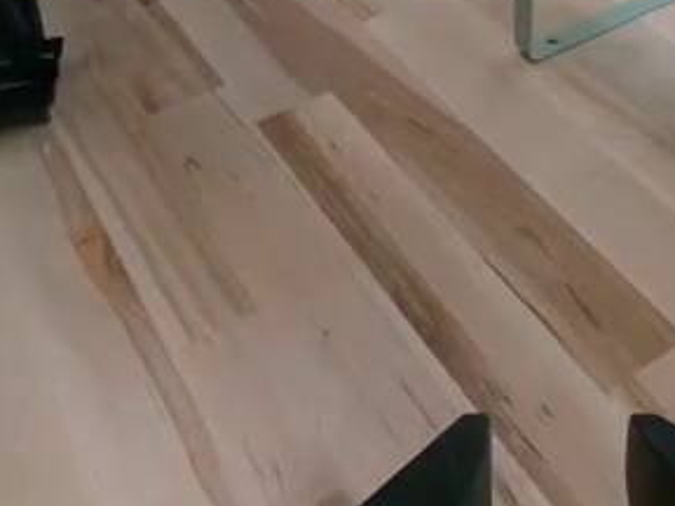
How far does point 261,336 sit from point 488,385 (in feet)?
0.318

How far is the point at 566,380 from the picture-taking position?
0.282 meters

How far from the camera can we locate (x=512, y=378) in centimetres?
28.7

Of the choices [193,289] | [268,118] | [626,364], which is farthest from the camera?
[268,118]

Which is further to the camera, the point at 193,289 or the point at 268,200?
the point at 268,200

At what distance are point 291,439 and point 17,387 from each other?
0.116m

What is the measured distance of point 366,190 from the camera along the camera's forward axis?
1.213 feet

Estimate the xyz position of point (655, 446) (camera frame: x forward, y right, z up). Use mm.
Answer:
(85, 38, -23)

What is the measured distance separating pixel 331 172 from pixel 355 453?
153 millimetres

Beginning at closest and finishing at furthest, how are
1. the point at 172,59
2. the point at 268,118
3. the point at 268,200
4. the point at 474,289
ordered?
the point at 474,289 < the point at 268,200 < the point at 268,118 < the point at 172,59

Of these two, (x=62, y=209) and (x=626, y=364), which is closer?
(x=626, y=364)

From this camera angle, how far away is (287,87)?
17.07 inches

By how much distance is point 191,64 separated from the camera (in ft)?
1.513

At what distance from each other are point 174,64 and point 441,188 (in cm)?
18.7

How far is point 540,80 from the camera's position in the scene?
0.404 m

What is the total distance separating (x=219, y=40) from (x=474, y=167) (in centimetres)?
18.6

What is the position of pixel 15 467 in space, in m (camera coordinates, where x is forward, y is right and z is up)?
(0.303, -0.117, -0.080)

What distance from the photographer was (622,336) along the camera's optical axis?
0.289 meters

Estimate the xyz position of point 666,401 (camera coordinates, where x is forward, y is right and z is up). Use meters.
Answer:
(0.267, 0.124, -0.056)

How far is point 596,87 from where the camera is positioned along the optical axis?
39.3 cm

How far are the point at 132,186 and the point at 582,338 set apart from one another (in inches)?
9.10

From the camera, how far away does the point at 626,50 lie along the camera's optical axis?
1.344 feet
